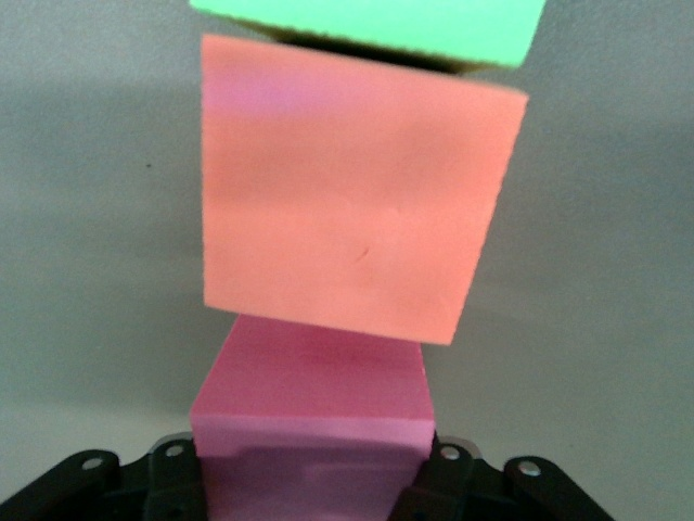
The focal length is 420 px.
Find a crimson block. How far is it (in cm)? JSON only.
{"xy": [313, 408], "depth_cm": 10.5}
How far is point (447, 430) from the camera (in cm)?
19.0
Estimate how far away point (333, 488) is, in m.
0.111
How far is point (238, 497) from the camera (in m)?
0.113
